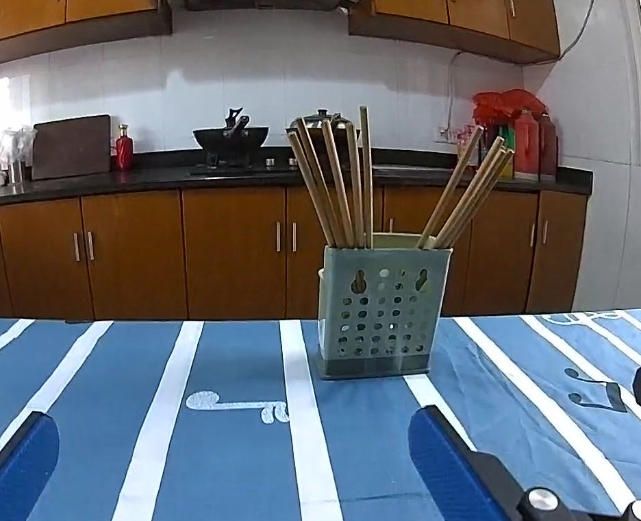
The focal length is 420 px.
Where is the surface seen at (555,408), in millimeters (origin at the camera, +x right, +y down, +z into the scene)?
(259, 147, 381)

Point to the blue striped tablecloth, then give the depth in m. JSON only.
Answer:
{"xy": [222, 504], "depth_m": 0.252}

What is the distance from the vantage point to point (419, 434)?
10.8cm

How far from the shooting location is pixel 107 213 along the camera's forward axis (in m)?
1.369

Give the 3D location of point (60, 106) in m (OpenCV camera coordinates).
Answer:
(-1.234, -0.797, 1.701)

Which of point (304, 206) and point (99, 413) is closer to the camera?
point (99, 413)

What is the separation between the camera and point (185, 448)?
306 mm

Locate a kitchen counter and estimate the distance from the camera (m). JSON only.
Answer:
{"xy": [168, 175], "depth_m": 1.495}

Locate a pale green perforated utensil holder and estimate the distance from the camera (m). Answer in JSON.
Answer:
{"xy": [381, 314], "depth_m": 0.426}

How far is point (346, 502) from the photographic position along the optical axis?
0.869ft

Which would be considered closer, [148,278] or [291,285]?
[148,278]

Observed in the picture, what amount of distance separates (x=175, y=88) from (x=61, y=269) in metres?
1.015

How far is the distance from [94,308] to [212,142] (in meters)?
0.806

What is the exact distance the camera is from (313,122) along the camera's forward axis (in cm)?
166.6

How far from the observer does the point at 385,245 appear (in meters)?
0.457

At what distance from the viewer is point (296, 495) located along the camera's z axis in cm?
26.8

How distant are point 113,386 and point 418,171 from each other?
1.689m

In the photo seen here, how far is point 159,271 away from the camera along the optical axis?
4.807 ft

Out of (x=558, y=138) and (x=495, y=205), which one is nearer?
(x=495, y=205)

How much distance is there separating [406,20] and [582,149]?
42.43 inches
